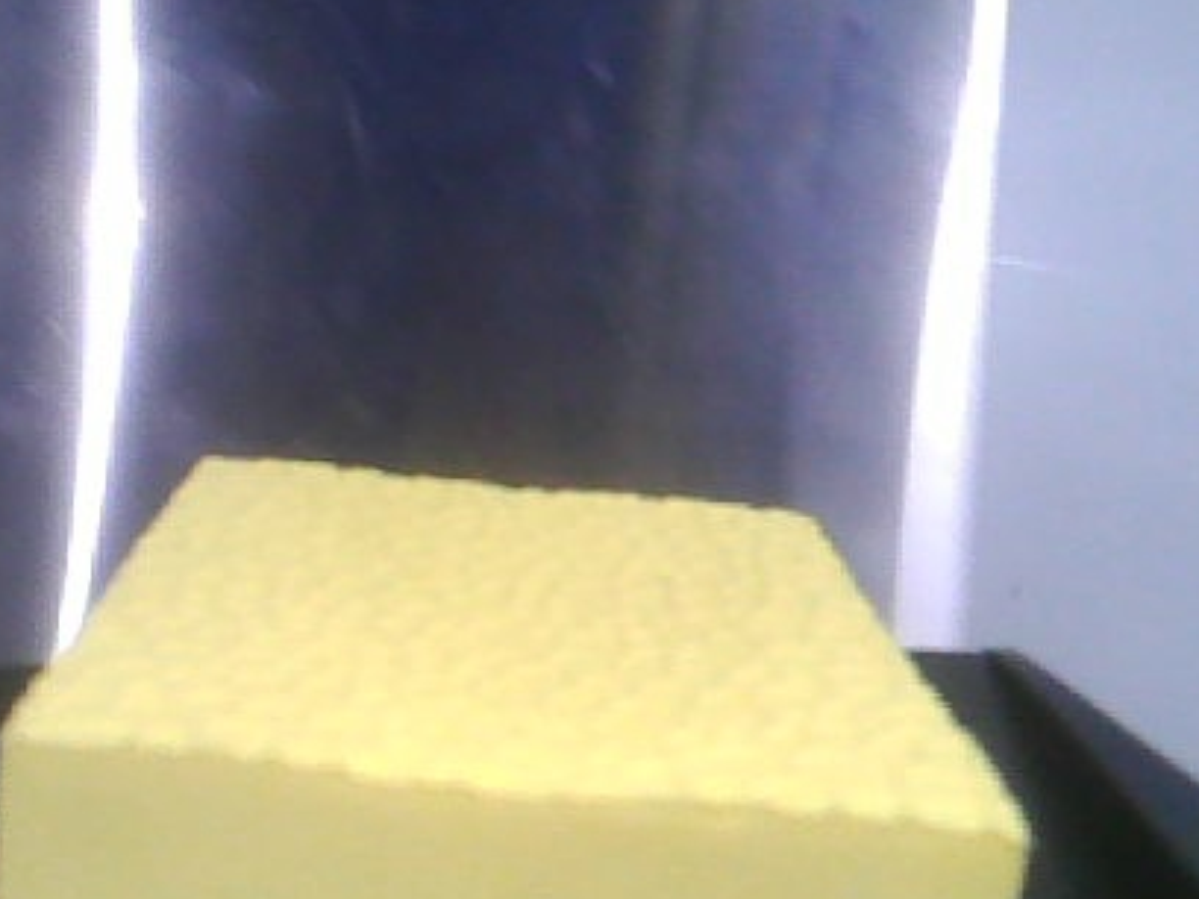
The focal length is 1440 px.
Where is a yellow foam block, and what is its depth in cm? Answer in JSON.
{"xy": [427, 794], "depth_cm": 7.1}
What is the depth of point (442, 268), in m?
0.228
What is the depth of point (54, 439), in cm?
22.4
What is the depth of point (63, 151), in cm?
23.3
